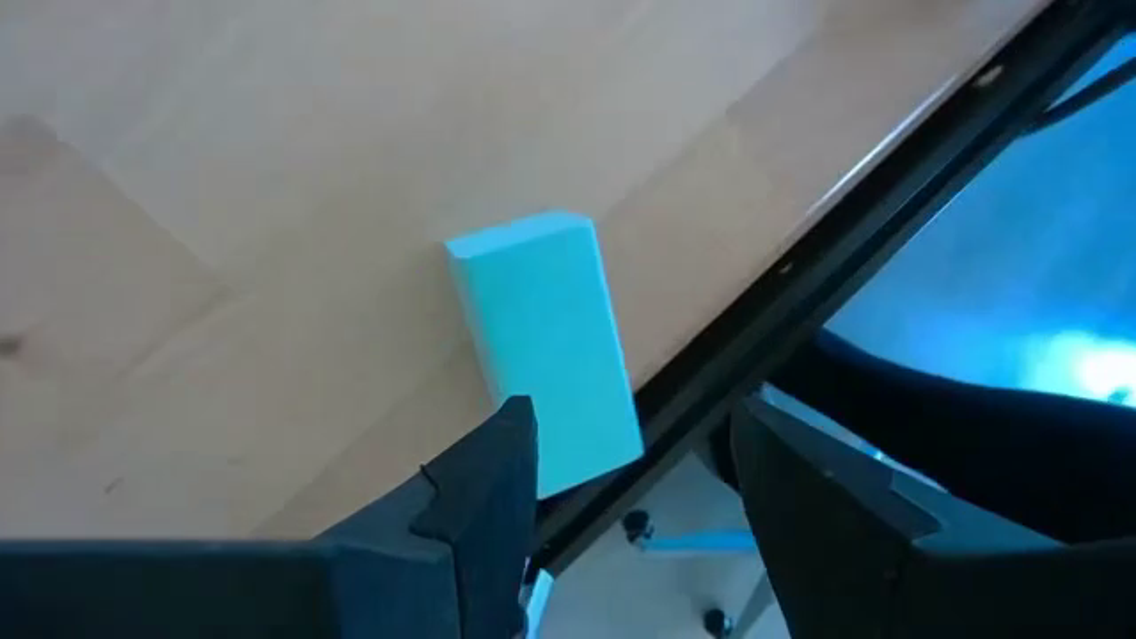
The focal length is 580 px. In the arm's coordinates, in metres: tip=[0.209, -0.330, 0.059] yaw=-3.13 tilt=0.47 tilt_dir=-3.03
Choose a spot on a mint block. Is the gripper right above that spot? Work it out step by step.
Mint block: pixel (545, 347)
Where the gripper would land: (538, 356)
Offset right in the image: about 0.002 m
Offset up in the image: about 0.002 m
Image right, in the arm's axes = (cos(yaw), sin(yaw)) = (cos(-3.13), sin(-3.13)) = (-1.000, -0.012)
Image up, in the arm's axes = (-sin(yaw), cos(yaw)) = (0.012, -1.000)
Move = offset right * image right + offset up * image up = 0.002 * (-1.000, -0.012) + 0.002 * (0.012, -1.000) = (-0.002, -0.002) m
Goal = tip + move = (0.209, -0.330) + (-0.002, -0.002) = (0.207, -0.332) m
Length of the move = sqrt((-0.002)^2 + (-0.002)^2) = 0.003 m
Lined up (within 0.02 m)? 0.003 < 0.02, so yes
